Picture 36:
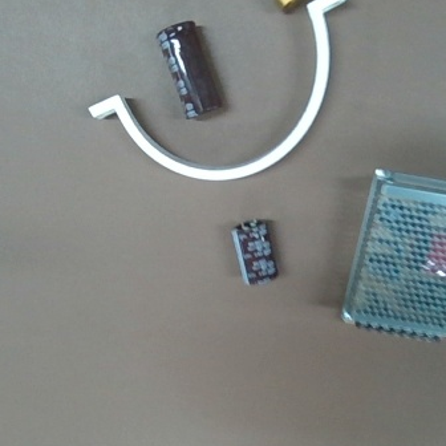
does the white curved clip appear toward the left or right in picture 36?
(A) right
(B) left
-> (A)
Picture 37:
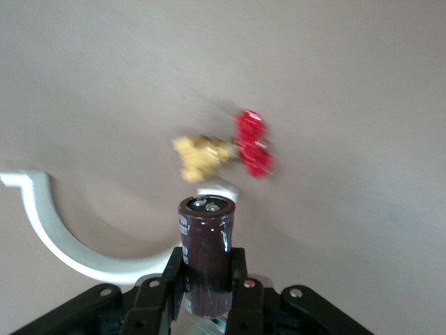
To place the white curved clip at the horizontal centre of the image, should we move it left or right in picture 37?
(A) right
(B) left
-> (A)
